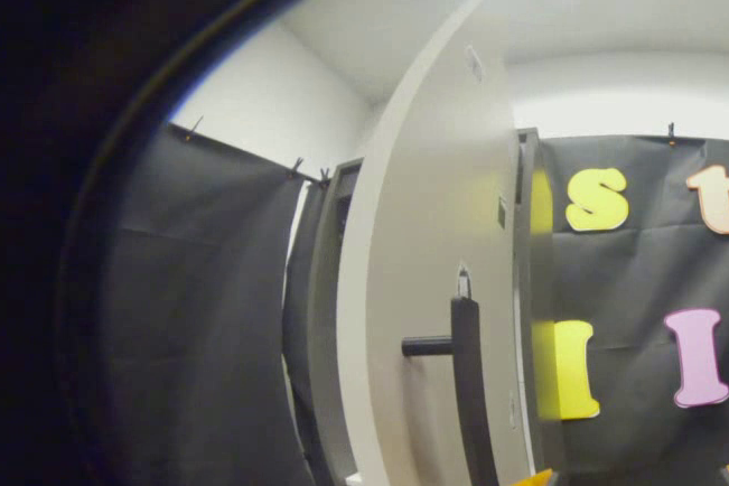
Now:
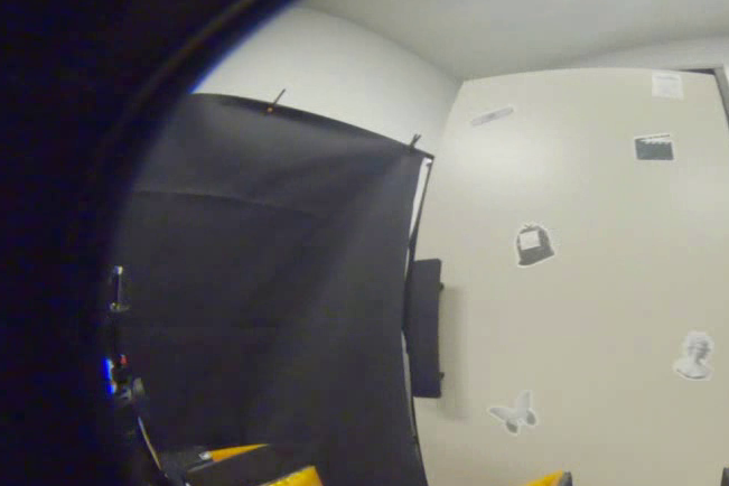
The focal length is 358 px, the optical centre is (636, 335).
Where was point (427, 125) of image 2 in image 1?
[317, 141]
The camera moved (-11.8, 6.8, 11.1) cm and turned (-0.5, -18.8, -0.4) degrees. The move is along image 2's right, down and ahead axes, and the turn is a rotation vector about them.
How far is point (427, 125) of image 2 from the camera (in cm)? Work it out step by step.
Match in image 1: (317, 141)
Lens distortion: too large to triangulate
Depth by eye ≈ 109.8 cm
